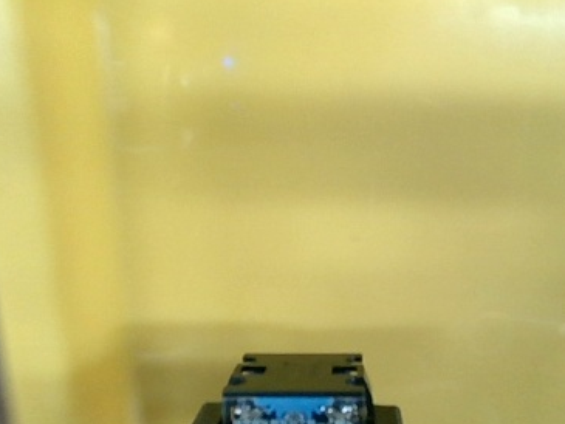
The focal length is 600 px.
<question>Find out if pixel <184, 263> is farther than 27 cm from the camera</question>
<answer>nope</answer>
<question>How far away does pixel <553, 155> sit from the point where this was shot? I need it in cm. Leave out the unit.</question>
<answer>17.7</answer>
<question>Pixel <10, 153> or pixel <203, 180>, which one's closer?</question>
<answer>pixel <10, 153></answer>
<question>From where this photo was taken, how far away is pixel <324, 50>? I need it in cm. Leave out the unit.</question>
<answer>16.5</answer>
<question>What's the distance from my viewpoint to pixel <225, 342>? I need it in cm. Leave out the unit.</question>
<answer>18.8</answer>
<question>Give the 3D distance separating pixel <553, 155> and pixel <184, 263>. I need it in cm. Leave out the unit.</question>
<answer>11.6</answer>
